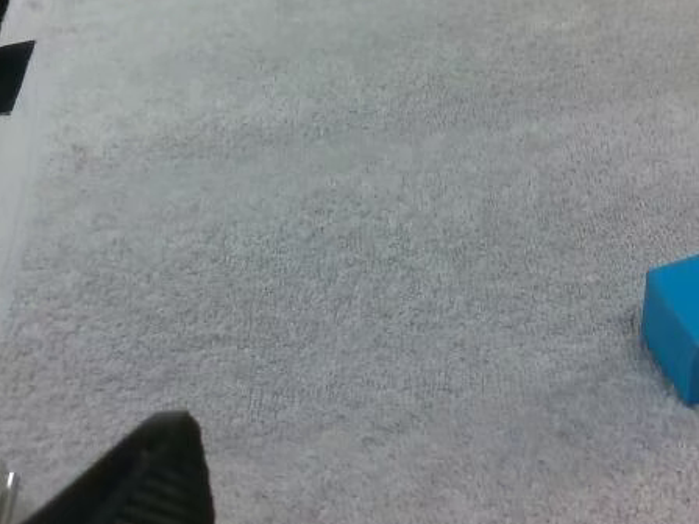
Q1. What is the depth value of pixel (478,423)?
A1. About 333 millimetres

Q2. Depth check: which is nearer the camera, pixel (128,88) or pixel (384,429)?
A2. Pixel (384,429)

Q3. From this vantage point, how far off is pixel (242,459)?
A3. About 340 millimetres

